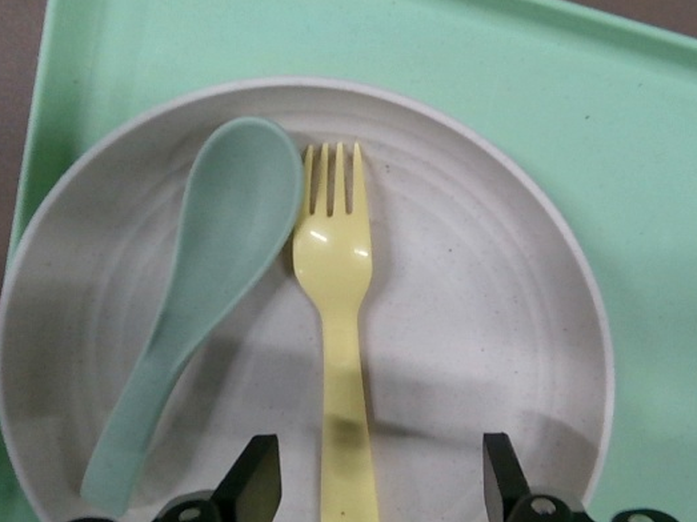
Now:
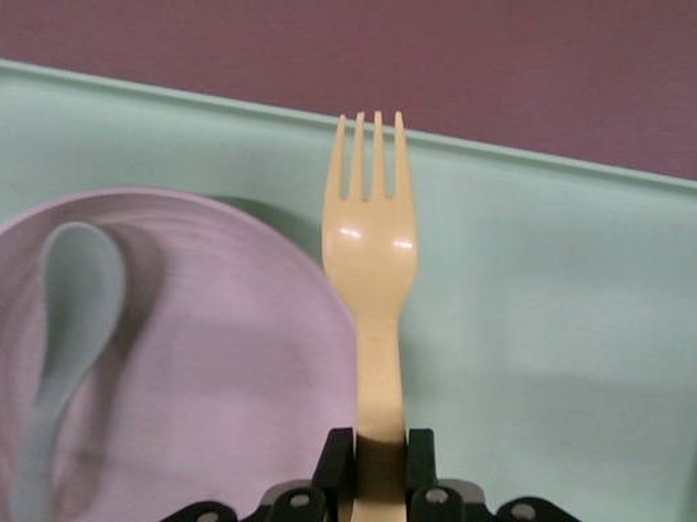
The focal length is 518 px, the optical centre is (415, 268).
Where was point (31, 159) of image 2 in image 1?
[190, 33]
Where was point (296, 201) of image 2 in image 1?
[521, 134]
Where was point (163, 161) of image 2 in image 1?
[359, 59]
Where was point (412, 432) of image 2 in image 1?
on the gripper
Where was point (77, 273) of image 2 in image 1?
[235, 183]
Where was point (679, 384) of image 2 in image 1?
out of view
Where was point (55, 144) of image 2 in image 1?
[224, 18]
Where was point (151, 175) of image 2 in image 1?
[340, 74]
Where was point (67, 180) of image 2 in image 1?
[231, 66]
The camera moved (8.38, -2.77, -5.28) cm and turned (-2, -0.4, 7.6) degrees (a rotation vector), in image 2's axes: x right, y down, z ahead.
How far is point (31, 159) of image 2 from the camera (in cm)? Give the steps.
Same point in image 1: (190, 33)
Lens distortion: small
With the camera's turn undone = (190, 33) rotated by (2, 0.4, -7.6) degrees = (160, 44)
Parallax in x = 160 - 31 = 129 px
Pixels from centre = 160 - 415 = -255 px
Depth = (focal length * move right - pixels from centre * move ahead) / parallax = (518 * 8.38 - (-255) * (-5.28)) / 129 = (4340.84 - 1346.4) / 129 = 2994.44 / 129 = 23.2 cm
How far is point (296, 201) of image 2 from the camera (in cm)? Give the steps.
Same point in image 1: (521, 134)
Lens distortion: small
With the camera's turn undone = (521, 134) rotated by (2, 0.4, -7.6) degrees = (506, 101)
Parallax in x = 506 - 296 = 210 px
Pixels from centre = 506 - 415 = 91 px
Depth = (focal length * move right - pixels from centre * move ahead) / parallax = (518 * 8.38 - 91 * (-5.28)) / 210 = (4340.84 - (-480.48)) / 210 = 4821.32 / 210 = 23.0 cm
